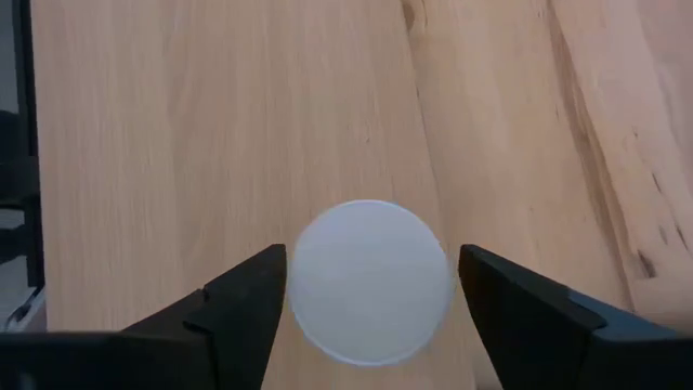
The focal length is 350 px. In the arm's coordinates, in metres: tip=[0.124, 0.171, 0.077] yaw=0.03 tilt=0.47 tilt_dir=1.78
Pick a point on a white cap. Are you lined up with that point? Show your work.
White cap: pixel (368, 284)
Going straight down, the gripper lands at: (377, 257)
Error right in the image ~ -0.002 m
Error up in the image ~ -0.006 m
Image right, in the arm's axes = (cos(yaw), sin(yaw)) = (cos(0.03), sin(0.03)) = (1.000, 0.030)
Image up, in the arm's axes = (-sin(yaw), cos(yaw)) = (-0.030, 1.000)
Move = error right * image right + error up * image up = -0.002 * (1.000, 0.030) + (-0.006) * (-0.030, 1.000) = (-0.002, -0.006) m
New position = tip + move = (0.124, 0.171) + (-0.002, -0.006) = (0.122, 0.165) m
Distance to move = sqrt((-0.002)**2 + (-0.006)**2) = 0.006 m
Lined up (within 0.02 m)? 0.006 < 0.02, so yes
